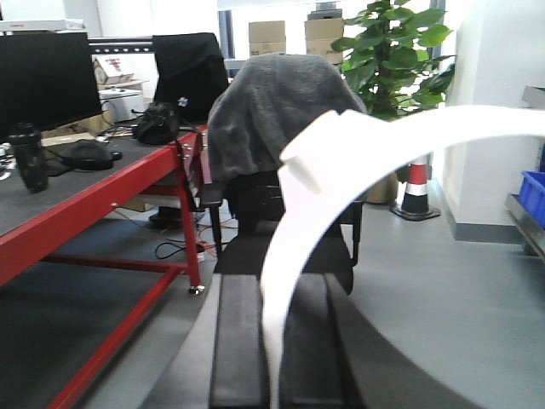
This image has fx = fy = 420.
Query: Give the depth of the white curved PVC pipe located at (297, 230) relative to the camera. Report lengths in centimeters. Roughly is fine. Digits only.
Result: 9
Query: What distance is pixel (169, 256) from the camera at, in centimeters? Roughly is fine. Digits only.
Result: 236
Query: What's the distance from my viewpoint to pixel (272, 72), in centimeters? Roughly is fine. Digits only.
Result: 164
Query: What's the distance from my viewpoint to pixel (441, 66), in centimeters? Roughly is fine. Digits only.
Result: 279
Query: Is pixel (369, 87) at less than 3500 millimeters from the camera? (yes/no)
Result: Yes
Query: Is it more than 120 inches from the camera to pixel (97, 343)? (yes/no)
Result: No
